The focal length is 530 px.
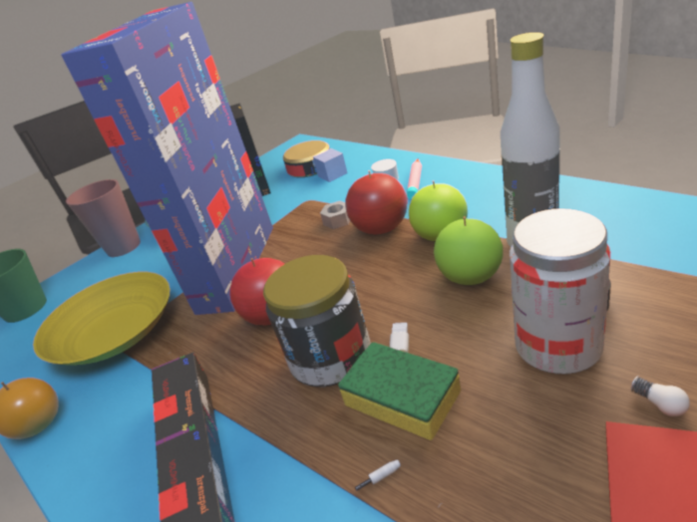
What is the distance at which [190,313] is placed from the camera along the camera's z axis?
0.655 m

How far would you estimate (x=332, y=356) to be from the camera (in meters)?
0.477

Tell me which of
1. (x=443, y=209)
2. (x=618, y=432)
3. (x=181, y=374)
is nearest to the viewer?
(x=618, y=432)

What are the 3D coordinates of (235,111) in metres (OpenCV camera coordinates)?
(-0.180, -0.241, 0.846)

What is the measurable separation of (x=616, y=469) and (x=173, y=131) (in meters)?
0.497

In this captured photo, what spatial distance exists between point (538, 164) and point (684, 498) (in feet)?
1.061

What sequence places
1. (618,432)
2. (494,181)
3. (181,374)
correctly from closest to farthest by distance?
1. (618,432)
2. (181,374)
3. (494,181)

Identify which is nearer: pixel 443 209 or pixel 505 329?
pixel 505 329

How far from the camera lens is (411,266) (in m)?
0.632

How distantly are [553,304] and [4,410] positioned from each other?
51.3cm

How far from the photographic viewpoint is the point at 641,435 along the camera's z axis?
1.264ft

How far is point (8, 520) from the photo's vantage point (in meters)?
1.580

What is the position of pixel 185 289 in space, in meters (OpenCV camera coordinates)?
(-0.192, 0.034, 0.625)

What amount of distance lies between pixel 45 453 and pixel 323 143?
0.624m

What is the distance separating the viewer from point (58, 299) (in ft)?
2.498

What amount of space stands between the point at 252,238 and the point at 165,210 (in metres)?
0.164

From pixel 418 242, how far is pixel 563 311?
28.1cm

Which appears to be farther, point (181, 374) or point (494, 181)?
point (494, 181)

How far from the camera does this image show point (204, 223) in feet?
1.931

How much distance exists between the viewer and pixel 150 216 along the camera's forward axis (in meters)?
0.569

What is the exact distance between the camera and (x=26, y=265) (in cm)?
72.1

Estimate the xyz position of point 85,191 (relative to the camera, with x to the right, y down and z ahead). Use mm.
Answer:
(-406, -107, 820)

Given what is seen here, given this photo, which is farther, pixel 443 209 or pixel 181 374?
pixel 443 209
